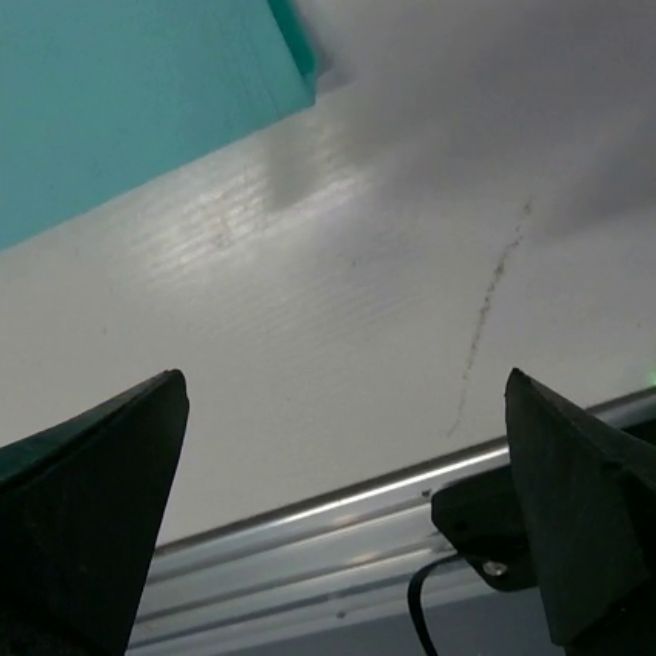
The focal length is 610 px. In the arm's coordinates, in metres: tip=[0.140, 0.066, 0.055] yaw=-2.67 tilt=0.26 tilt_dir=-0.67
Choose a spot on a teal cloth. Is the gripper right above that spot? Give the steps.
Teal cloth: pixel (39, 79)
Where the gripper would land: (367, 275)
Gap right in the picture: about -0.088 m
Gap up in the picture: about 0.058 m
Picture right, in the arm's axes = (cos(yaw), sin(yaw)) = (cos(-2.67), sin(-2.67)) = (-0.891, -0.454)
Picture up, in the arm's axes = (-sin(yaw), cos(yaw)) = (0.454, -0.891)
Move = gap right * picture right + gap up * picture up = -0.088 * (-0.891, -0.454) + 0.058 * (0.454, -0.891) = (0.105, -0.012) m
New position = tip + move = (0.140, 0.066) + (0.105, -0.012) = (0.245, 0.054) m
Length of the move = sqrt(0.105^2 + (-0.012)^2) = 0.106 m
Lined up (within 0.02 m)? 0.106 >= 0.02, so no
